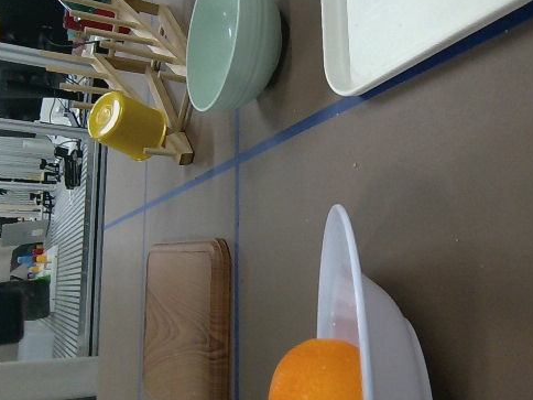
Q: With the gripper opened to 80 millimetres, will the yellow cup seen at x=124, y=125 fit between the fingers?
A: Yes.
Q: distance camera the yellow cup seen at x=124, y=125
Tell me briefly.
A: From the viewpoint of this photo, the yellow cup seen at x=124, y=125 is 618 millimetres away.
